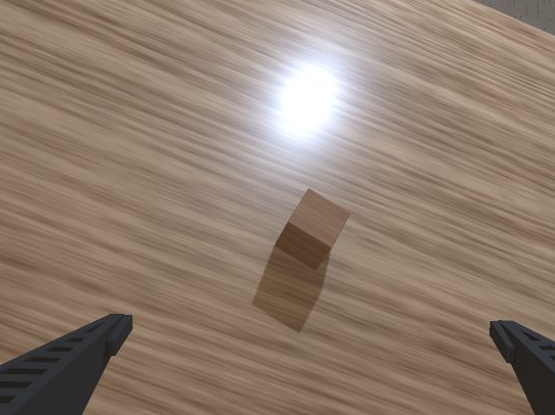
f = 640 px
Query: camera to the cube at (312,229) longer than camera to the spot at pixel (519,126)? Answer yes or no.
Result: no
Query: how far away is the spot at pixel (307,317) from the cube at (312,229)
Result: 5.3cm
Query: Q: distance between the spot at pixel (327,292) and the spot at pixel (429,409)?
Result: 9.0cm
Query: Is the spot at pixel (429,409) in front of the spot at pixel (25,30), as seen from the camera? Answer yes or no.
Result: yes
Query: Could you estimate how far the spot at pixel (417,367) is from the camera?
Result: 38.7cm
